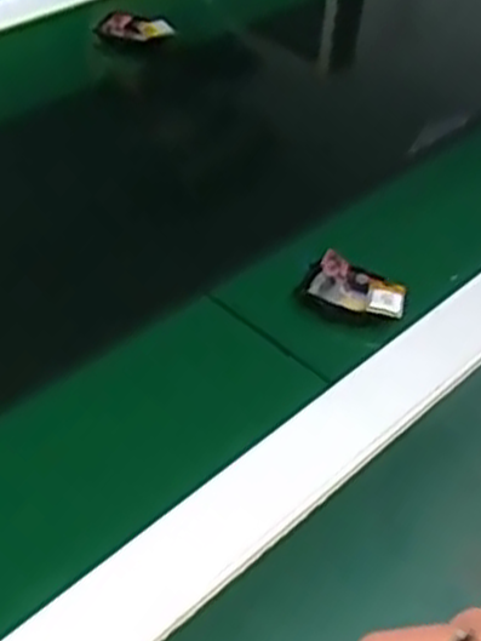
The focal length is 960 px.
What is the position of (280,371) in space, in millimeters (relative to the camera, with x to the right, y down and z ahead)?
(20, 26, 485)

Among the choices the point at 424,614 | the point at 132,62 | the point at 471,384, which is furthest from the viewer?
the point at 132,62

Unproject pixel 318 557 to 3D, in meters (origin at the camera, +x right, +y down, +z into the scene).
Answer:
(0.032, 0.099, 0.396)

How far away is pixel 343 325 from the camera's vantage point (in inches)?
20.04

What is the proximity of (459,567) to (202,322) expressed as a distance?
0.605ft

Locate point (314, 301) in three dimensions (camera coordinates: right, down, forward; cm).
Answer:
(4.0, -1.0, 51.3)

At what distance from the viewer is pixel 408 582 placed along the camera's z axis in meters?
0.399

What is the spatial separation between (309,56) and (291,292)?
6.635 feet

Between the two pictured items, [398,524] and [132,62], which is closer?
[398,524]

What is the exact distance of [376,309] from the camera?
1.650ft

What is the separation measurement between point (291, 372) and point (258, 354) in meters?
0.021

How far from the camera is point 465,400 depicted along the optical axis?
18.37 inches

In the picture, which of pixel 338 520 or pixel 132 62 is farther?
pixel 132 62

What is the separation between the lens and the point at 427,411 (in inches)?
18.13

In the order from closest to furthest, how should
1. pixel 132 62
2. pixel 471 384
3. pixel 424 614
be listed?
pixel 424 614 < pixel 471 384 < pixel 132 62

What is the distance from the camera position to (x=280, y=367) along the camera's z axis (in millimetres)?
487

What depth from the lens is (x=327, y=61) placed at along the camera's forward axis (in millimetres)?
2429

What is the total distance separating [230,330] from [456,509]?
0.152 m

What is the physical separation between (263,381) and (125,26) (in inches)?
13.99

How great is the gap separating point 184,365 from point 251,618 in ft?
0.479

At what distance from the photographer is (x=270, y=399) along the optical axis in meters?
0.470

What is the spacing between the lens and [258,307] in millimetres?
516
